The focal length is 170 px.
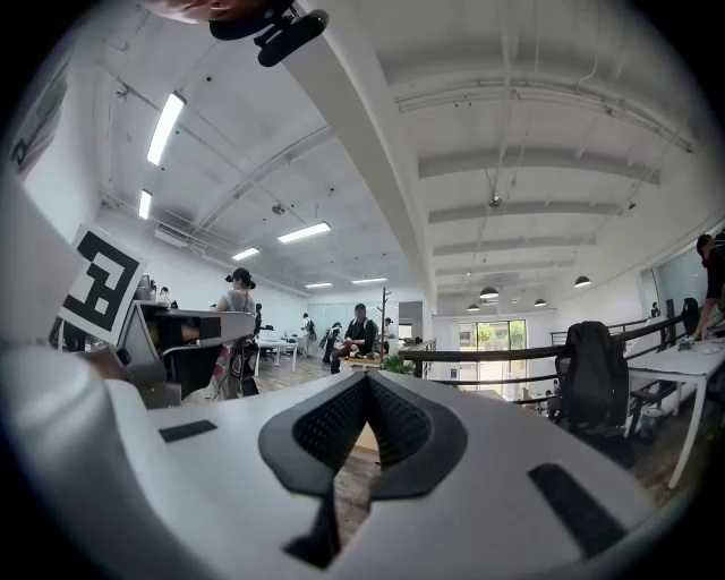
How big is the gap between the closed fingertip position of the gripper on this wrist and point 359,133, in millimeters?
1128

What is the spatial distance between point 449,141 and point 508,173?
1354mm

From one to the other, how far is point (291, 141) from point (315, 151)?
1.476ft

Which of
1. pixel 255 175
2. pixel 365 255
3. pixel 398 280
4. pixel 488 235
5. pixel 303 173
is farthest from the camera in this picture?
pixel 398 280

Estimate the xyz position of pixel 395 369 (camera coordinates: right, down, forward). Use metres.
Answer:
(0.208, 0.546, 1.083)

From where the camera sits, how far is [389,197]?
1.254 metres

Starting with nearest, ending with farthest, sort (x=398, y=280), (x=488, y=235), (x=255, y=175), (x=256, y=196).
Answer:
(x=255, y=175) → (x=256, y=196) → (x=488, y=235) → (x=398, y=280)

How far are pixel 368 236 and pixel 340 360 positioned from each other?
3.496 m

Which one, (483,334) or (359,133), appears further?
(483,334)

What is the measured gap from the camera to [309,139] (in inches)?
76.20

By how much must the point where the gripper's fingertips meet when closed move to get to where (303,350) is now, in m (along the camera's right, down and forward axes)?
(-2.629, 2.585, 6.739)

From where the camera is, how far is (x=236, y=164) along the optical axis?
2.104 metres

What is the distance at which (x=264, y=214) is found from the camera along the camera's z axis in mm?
3795

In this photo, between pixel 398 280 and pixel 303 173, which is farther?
pixel 398 280

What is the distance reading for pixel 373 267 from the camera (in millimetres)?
6926

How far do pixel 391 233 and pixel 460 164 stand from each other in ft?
8.532

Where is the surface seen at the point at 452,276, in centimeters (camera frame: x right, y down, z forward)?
(372.0, -50.1, 682.5)

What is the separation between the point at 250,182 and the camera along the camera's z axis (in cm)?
256.0

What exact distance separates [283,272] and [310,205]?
4.173 m

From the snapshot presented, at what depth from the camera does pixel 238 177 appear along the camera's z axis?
7.734 feet

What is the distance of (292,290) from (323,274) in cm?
154.9

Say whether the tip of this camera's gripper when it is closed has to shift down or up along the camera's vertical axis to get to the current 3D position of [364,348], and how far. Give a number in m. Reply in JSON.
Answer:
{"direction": "down", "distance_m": 0.933}

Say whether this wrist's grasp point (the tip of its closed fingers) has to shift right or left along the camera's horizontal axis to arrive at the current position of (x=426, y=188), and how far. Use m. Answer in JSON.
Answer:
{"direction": "right", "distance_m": 1.231}

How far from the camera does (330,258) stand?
6396 millimetres

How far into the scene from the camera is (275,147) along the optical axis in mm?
1958

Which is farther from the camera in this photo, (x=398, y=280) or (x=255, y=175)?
(x=398, y=280)

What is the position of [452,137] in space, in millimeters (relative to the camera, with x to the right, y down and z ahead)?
(1277, -2207, 1857)
